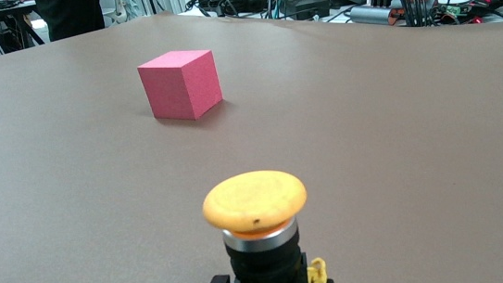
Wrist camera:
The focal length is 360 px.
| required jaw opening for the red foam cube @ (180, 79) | 8 cm |
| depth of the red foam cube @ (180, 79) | 37 cm |
